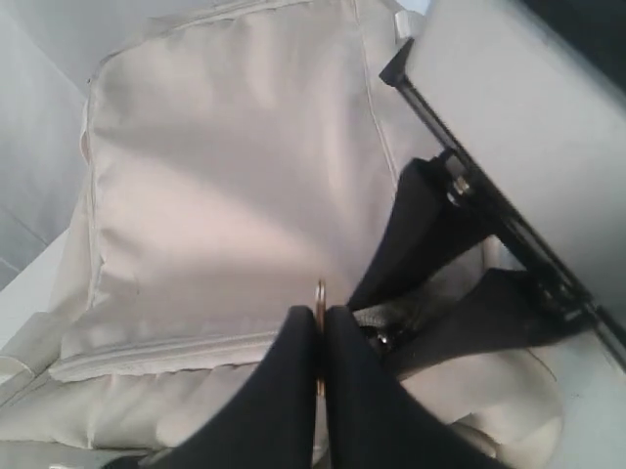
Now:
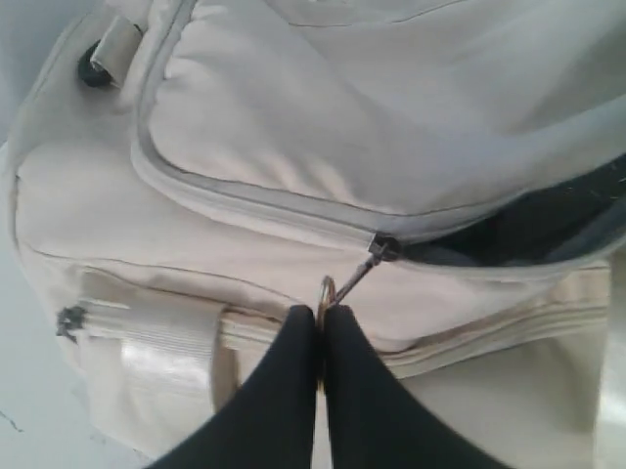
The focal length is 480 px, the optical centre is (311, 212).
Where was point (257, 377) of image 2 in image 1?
on the gripper
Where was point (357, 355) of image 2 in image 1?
on the gripper
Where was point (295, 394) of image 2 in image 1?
on the gripper
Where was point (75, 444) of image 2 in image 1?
out of view
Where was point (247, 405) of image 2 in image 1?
on the gripper
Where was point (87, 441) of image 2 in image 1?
out of view
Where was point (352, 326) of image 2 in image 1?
on the gripper
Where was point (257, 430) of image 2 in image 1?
on the gripper
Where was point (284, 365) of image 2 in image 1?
on the gripper
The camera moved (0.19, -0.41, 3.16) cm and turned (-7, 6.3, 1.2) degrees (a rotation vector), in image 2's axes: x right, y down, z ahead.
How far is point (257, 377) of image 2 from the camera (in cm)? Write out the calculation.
In image 1: it moves with the camera, so can't triangulate
Depth: about 8.3 cm
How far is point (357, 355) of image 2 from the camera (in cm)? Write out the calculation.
In image 1: it moves with the camera, so can't triangulate
Depth: about 9.1 cm
